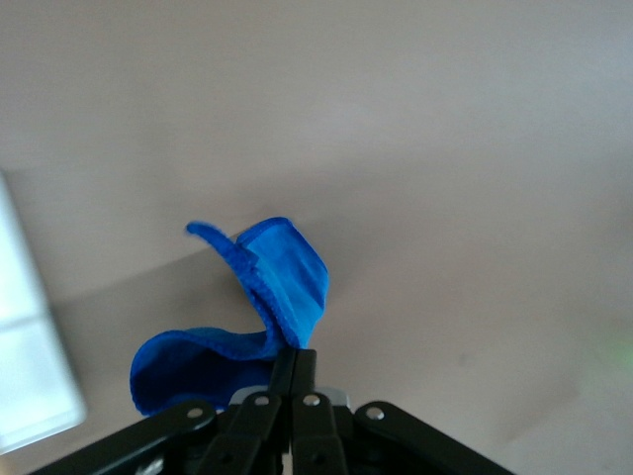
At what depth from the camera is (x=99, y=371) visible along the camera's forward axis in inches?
14.16

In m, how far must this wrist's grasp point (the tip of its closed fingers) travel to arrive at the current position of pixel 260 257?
0.060

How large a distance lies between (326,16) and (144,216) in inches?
11.16

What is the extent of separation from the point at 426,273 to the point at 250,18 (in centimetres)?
35.9

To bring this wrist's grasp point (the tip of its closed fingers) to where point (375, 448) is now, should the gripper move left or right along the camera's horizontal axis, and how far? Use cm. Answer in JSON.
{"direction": "right", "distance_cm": 2.6}

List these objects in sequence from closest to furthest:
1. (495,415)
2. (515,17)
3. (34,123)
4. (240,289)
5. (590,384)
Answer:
(34,123) → (240,289) → (515,17) → (495,415) → (590,384)

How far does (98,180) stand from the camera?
0.343 metres

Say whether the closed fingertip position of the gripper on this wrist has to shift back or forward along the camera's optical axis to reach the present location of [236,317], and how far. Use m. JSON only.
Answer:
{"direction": "forward", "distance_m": 0.244}

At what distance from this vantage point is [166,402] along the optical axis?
0.180 meters

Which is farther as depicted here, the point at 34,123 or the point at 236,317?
the point at 236,317

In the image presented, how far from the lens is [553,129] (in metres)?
0.567

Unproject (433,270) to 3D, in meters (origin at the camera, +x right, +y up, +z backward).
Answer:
(0.151, -0.038, -0.506)

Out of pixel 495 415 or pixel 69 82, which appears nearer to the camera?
pixel 69 82

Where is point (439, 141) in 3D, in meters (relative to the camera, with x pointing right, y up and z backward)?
(0.153, 0.128, -0.487)

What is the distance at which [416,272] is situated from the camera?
495mm

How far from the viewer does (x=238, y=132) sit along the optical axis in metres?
0.387

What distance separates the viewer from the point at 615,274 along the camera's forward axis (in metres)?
0.666

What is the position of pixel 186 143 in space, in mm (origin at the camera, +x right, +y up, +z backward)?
(-129, 94, -369)

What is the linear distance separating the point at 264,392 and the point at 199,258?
28.5 centimetres

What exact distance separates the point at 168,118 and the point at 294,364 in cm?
30.1

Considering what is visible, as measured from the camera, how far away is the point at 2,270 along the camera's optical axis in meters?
0.317

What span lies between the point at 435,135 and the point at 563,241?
0.983 feet

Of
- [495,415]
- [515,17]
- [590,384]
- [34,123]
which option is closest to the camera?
[34,123]

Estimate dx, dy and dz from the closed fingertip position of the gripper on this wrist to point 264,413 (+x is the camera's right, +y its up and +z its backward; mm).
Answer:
(-6, 12, 53)

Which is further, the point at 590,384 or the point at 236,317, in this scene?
the point at 590,384

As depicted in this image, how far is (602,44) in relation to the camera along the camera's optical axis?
23.12 inches

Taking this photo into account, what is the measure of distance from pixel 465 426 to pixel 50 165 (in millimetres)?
607
